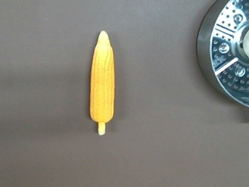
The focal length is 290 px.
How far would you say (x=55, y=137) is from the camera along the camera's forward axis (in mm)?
625

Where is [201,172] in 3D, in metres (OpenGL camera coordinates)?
(0.169, -0.177, -0.663)

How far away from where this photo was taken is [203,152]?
25.69 inches

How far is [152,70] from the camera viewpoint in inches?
23.95

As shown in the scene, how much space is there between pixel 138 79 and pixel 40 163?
0.936 feet

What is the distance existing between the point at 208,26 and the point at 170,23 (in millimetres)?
76

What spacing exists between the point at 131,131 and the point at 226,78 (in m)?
0.224

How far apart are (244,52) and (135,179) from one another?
1.153ft

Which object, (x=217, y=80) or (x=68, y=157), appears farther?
(x=68, y=157)

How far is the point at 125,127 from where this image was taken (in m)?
0.630

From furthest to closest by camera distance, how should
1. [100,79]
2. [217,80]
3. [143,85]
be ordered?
[143,85], [100,79], [217,80]

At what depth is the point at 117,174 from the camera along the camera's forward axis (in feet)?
2.137

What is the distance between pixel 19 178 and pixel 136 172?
0.266 meters

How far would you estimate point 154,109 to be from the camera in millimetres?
626

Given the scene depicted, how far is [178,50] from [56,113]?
0.284m

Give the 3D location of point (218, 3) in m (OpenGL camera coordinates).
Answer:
(0.173, 0.167, -0.567)

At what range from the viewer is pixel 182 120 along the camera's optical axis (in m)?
0.635

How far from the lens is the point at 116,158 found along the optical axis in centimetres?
64.3

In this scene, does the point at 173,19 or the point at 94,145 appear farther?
the point at 94,145

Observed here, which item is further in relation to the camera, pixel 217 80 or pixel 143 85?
pixel 143 85

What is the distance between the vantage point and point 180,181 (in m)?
0.664

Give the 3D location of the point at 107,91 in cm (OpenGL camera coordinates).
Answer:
(-3.5, 0.3, -57.0)

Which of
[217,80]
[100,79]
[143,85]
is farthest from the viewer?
[143,85]
